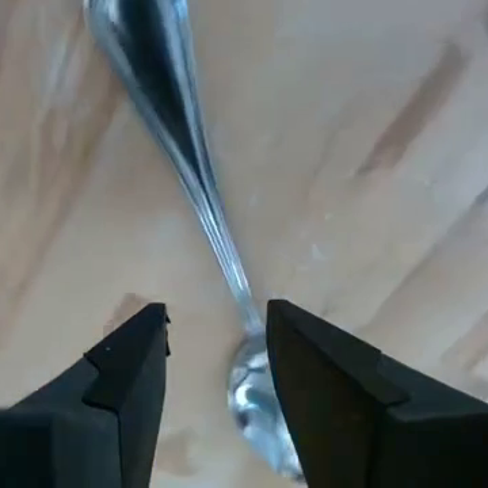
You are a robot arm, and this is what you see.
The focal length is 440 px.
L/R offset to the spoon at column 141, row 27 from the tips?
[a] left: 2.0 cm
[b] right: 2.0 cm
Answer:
a
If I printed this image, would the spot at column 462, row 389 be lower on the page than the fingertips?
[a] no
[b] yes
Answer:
b
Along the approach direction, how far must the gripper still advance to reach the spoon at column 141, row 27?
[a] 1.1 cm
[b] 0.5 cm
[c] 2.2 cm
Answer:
c
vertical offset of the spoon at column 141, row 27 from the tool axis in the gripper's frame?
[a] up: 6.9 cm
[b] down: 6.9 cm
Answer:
a
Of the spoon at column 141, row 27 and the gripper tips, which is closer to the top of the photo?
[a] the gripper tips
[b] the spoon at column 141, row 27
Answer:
b
